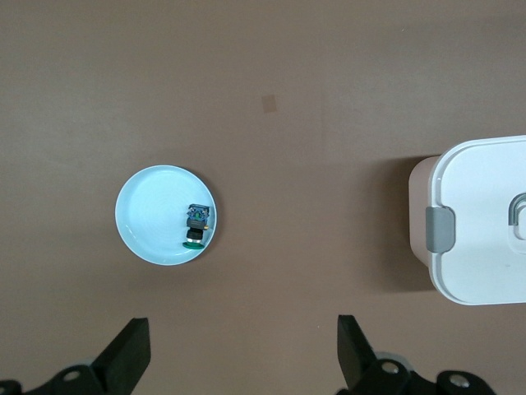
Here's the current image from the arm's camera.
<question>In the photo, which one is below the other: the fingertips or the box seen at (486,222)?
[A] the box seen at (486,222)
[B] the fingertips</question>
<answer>[B] the fingertips</answer>
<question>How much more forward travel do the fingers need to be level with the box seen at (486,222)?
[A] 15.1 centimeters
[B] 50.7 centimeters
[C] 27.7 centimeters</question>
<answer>[C] 27.7 centimeters</answer>
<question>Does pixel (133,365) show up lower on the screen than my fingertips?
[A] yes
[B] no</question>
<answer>[A] yes</answer>
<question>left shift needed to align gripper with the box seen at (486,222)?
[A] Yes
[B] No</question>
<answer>[B] No</answer>
